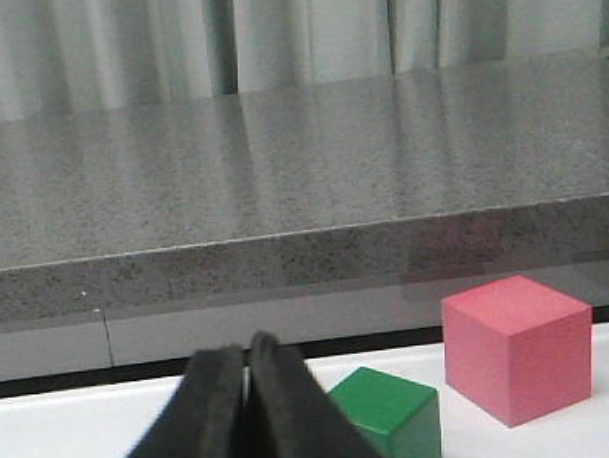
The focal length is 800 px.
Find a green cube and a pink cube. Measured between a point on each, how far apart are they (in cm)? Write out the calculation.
Green cube: pixel (393, 409), depth ≈ 40.8 cm
Pink cube: pixel (515, 333), depth ≈ 44.7 cm
Gap in the image plane ≈ 8.2 cm
Depth gap = 44.7 − 40.8 = 3.9 cm
Distance = √(gap in the image plane² + depth gap²) = √(8.2² + 3.9²) = 9.1 cm
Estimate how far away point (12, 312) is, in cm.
54.9
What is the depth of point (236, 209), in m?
0.60
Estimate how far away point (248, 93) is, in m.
1.13
